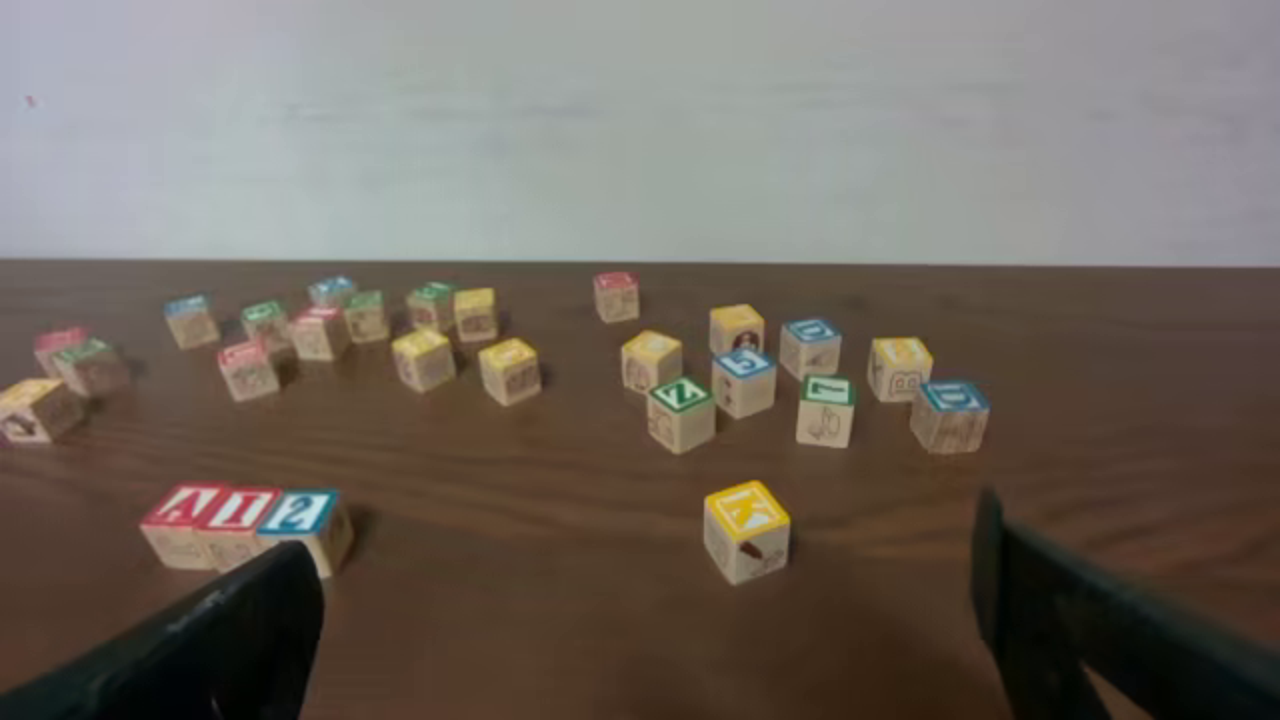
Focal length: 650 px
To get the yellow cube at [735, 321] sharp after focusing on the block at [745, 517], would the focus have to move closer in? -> No
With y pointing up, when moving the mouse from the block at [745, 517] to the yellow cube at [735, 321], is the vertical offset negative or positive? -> Positive
